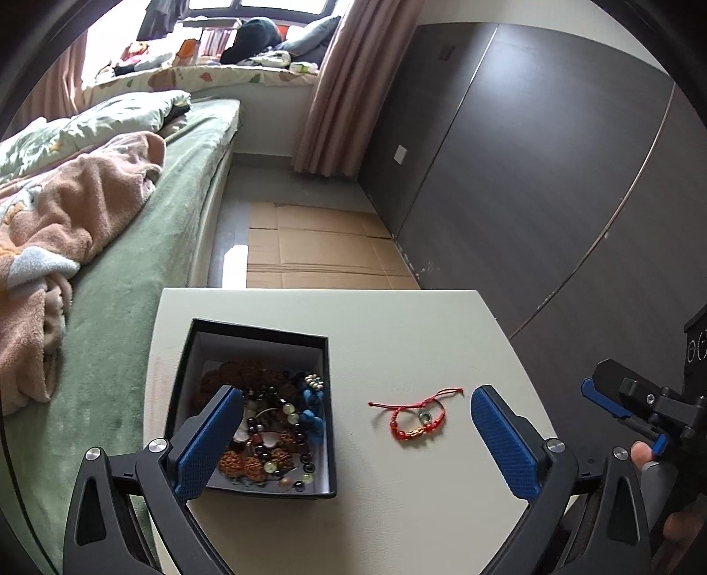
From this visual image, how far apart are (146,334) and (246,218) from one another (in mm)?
1025

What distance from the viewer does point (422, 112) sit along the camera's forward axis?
1.012 metres

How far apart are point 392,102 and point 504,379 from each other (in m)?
1.576

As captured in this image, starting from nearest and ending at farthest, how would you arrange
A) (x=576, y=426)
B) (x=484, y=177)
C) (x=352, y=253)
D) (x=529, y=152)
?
(x=576, y=426) < (x=529, y=152) < (x=484, y=177) < (x=352, y=253)

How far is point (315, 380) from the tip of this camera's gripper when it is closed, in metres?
0.065

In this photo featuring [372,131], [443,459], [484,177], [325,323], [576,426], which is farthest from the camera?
[372,131]

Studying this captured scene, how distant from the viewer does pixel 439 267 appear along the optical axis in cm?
100.1

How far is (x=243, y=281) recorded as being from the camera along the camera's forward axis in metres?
0.865

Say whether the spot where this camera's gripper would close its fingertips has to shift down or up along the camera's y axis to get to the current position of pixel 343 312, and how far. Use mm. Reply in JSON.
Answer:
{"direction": "up", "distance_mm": 30}

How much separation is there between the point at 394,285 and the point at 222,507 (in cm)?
99.8

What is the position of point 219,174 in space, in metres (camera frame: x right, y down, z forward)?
(-0.483, -0.473, 0.795)

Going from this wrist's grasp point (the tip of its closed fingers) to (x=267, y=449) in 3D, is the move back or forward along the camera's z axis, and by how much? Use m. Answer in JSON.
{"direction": "forward", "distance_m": 0.030}

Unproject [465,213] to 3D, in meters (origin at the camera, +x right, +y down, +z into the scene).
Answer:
(0.383, -0.329, 0.861)

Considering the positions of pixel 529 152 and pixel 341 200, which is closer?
pixel 529 152

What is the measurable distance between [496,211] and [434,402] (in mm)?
717

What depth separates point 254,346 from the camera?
19.1 centimetres

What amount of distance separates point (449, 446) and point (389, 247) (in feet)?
3.618

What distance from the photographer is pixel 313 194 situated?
1.403 meters

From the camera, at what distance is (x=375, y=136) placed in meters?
1.425

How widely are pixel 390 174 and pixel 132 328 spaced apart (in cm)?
138.5

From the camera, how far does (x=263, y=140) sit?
133.7cm

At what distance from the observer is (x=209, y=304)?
251mm

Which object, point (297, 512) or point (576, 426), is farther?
point (576, 426)

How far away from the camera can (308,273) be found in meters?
0.979

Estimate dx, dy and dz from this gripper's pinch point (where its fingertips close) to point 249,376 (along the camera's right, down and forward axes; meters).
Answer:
(-0.080, 0.017, 0.059)

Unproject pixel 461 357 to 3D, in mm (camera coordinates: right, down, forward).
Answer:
(129, 60, 309)

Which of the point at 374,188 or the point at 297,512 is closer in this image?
the point at 297,512
